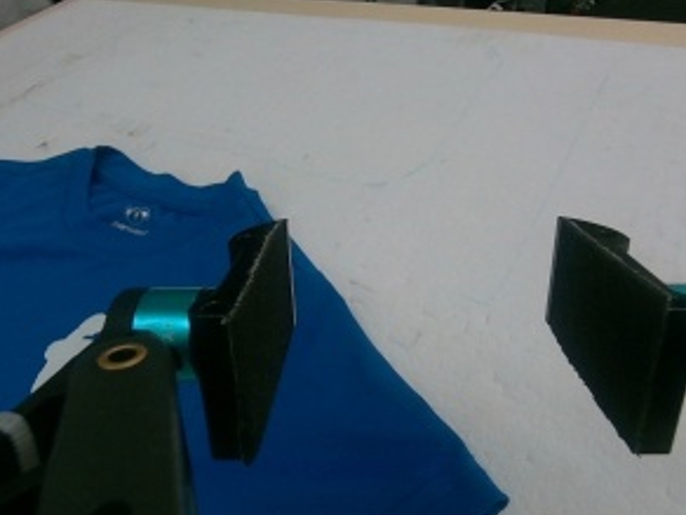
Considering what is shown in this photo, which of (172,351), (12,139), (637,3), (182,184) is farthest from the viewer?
(637,3)

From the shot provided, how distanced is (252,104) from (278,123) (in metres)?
0.041

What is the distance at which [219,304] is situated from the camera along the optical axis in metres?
0.078

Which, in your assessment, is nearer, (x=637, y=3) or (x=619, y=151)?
(x=619, y=151)

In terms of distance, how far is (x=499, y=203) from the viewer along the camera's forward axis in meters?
0.258

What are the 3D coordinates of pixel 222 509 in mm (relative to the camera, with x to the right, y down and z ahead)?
(-41, 86, 176)

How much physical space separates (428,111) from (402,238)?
117 millimetres

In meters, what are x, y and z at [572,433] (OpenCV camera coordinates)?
(0.080, 0.061, 0.173)

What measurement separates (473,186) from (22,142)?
0.360 meters

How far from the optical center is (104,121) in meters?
0.416

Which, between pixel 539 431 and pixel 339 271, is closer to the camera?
pixel 539 431

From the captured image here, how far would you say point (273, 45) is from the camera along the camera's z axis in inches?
17.88

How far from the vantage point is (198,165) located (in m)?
0.340

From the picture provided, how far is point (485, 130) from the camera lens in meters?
0.304

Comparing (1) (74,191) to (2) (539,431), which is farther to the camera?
(1) (74,191)

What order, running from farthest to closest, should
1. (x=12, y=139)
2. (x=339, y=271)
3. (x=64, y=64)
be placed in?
(x=64, y=64), (x=12, y=139), (x=339, y=271)

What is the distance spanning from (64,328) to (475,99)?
0.272 meters

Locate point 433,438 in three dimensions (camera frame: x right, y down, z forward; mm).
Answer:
(32, 63, 175)

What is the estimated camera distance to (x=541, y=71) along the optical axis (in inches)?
13.25

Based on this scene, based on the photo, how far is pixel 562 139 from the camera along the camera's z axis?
28.3 centimetres

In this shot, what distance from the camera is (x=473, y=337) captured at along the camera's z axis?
207 mm

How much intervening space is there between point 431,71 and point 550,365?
0.248 metres

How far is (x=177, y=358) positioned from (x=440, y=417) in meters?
0.132
